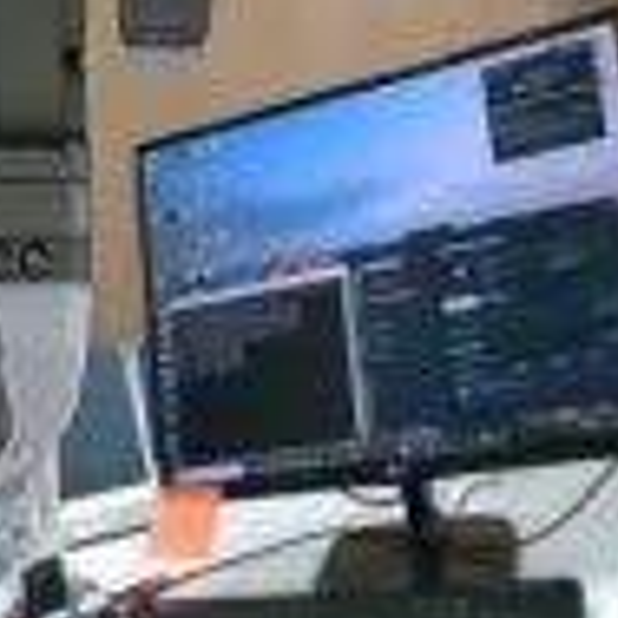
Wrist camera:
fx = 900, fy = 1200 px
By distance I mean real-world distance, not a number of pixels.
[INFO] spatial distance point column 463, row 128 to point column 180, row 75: 1.79m.
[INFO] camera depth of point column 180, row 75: 2.62m.
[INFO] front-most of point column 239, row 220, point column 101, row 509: Point column 239, row 220.
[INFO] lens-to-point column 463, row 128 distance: 0.96m.
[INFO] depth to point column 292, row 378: 1.00m.
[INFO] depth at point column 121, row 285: 2.68m.
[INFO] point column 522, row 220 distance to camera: 0.94m.
